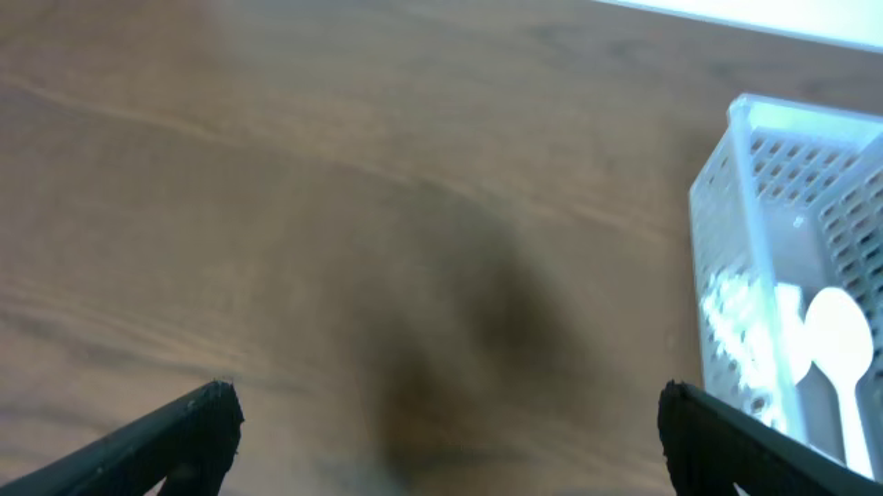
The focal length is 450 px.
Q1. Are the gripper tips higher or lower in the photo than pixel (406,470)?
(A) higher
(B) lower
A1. A

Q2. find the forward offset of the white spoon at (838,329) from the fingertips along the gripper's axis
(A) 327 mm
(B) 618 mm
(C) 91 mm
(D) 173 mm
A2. D

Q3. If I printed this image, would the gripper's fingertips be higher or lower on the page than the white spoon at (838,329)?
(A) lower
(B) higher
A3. A

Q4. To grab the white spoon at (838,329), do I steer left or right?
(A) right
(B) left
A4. A

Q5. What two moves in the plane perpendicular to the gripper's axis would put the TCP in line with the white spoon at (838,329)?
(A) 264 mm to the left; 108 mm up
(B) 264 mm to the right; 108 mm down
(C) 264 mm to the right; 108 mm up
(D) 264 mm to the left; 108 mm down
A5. B

